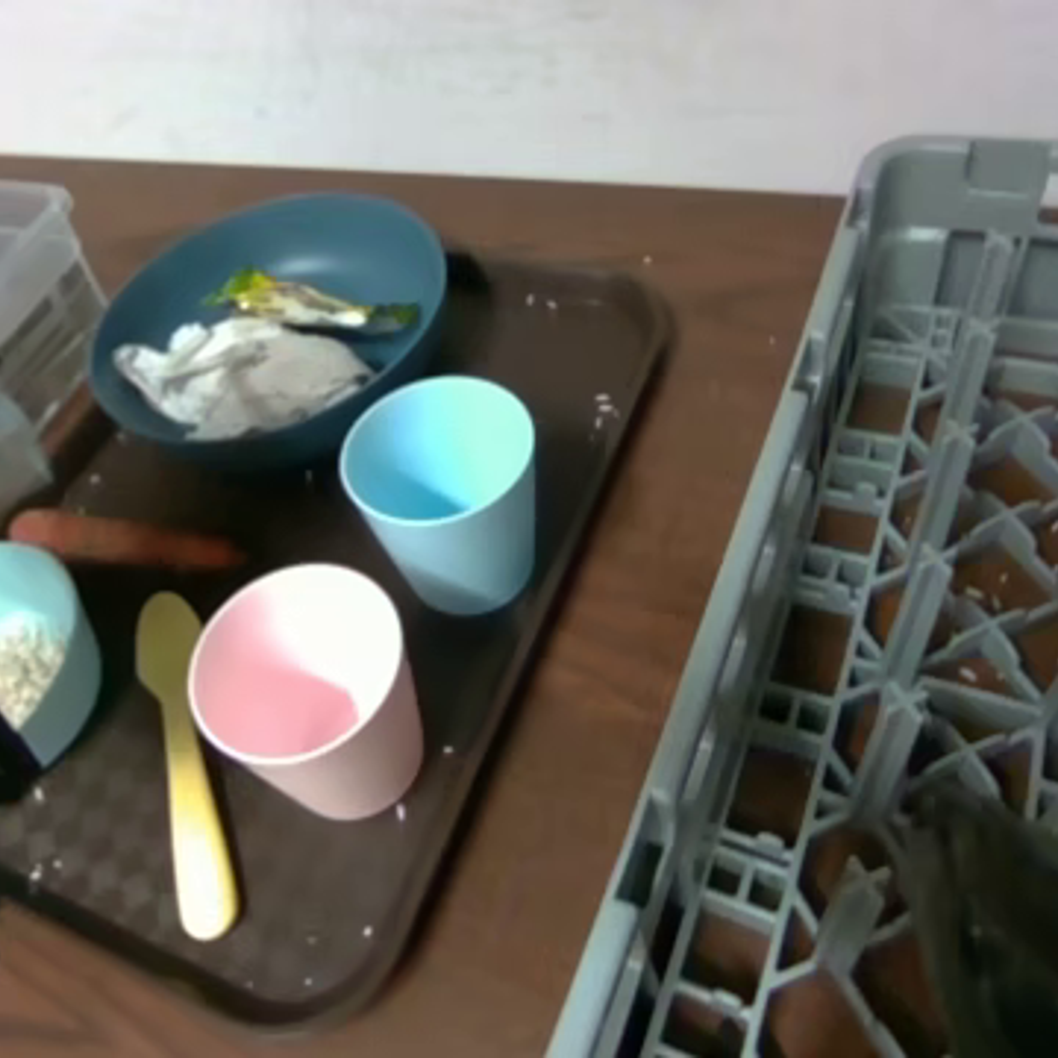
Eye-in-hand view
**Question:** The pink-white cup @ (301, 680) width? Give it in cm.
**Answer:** Approximately 7.5 cm.

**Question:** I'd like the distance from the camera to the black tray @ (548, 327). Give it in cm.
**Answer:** Approximately 52.5 cm.

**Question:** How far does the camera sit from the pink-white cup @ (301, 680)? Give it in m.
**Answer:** Approximately 0.368 m.

